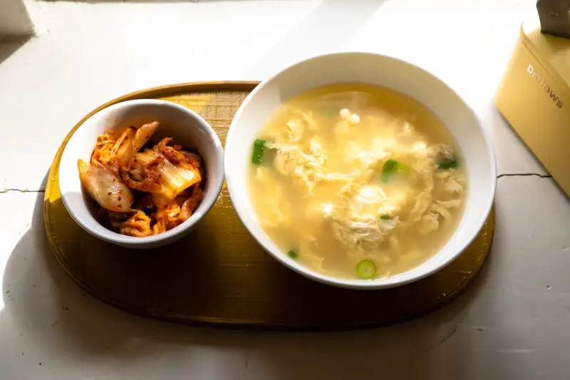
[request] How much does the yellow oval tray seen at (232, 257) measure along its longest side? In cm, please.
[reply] 26.9 cm
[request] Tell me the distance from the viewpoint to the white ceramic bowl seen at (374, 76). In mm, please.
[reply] 550 mm
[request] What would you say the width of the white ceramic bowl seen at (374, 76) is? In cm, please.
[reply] 17.7 cm
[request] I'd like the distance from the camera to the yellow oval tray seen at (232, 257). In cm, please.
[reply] 52.7 cm
